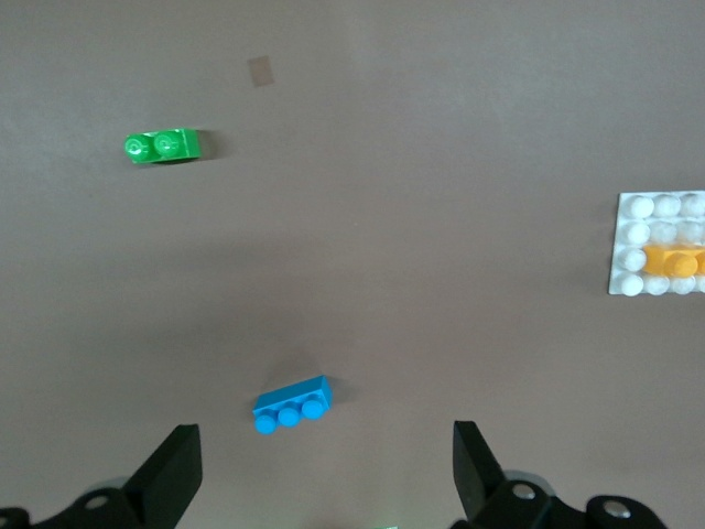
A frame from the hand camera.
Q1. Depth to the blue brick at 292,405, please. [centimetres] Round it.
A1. 53 cm

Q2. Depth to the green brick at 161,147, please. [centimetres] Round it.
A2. 44 cm

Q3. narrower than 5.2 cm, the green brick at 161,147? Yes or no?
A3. yes

